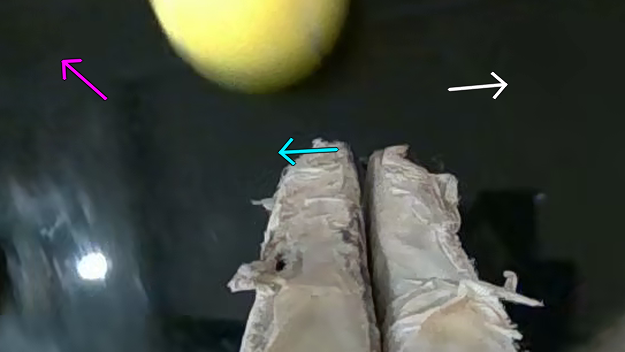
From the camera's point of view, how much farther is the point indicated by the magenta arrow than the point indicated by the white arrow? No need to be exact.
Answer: 48 millimetres.
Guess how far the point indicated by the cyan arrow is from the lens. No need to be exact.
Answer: 289 millimetres.
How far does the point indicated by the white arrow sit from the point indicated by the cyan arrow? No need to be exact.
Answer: 88 millimetres.
